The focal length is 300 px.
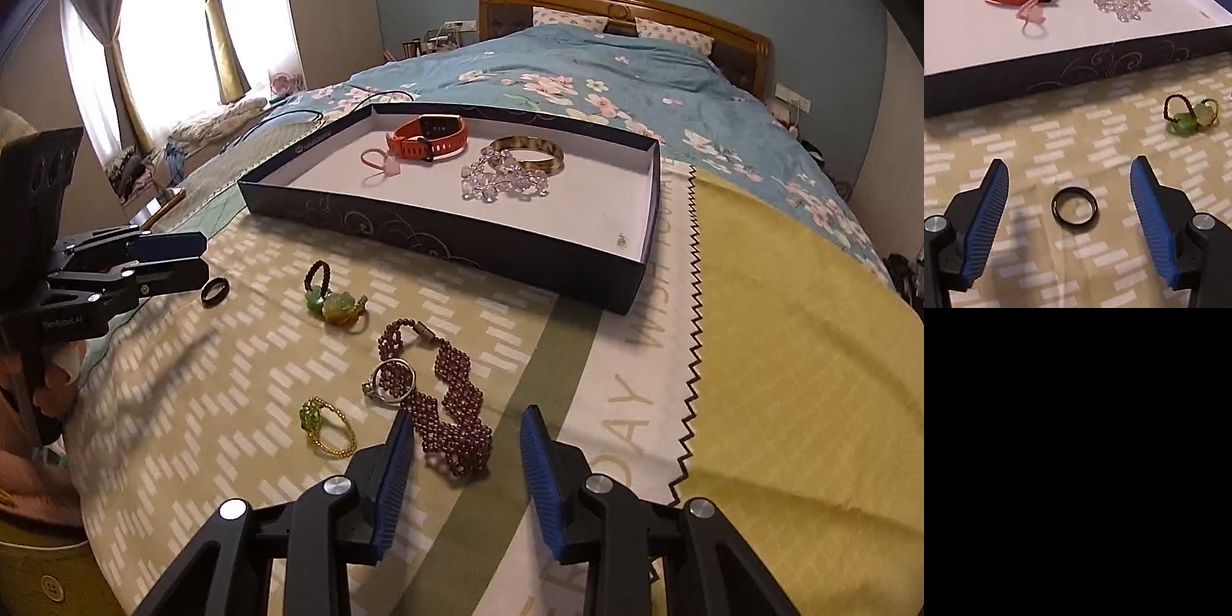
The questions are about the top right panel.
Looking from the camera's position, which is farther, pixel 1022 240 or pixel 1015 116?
pixel 1015 116

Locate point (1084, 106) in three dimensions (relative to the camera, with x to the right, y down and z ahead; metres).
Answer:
(0.004, -0.029, 0.187)

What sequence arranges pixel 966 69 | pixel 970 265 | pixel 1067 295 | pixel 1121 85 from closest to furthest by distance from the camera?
1. pixel 970 265
2. pixel 1067 295
3. pixel 966 69
4. pixel 1121 85

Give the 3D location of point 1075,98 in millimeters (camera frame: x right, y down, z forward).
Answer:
(-2, -35, 189)

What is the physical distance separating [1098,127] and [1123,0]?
0.15 metres

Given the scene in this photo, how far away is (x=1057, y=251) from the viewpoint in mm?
134

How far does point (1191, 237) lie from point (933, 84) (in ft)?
0.46

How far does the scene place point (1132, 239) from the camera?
14.3 centimetres

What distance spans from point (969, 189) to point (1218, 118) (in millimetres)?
165

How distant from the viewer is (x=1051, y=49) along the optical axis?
0.693 feet

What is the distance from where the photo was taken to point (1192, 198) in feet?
0.52

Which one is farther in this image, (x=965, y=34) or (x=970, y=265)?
(x=965, y=34)

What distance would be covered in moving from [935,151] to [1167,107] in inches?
5.77

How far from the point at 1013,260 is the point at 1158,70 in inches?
6.53

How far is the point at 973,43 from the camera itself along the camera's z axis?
20.4 cm

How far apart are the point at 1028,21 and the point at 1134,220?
17.5 centimetres

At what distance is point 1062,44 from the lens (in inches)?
8.51

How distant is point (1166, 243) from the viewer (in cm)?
7.9

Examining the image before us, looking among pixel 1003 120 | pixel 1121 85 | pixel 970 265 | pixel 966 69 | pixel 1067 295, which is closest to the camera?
pixel 970 265

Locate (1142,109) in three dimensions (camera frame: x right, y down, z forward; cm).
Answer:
(4.1, -2.8, 19.1)

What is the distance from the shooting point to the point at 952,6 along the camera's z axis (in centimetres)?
22.8

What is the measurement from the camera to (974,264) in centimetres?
7.6

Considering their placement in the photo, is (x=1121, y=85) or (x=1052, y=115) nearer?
(x=1052, y=115)
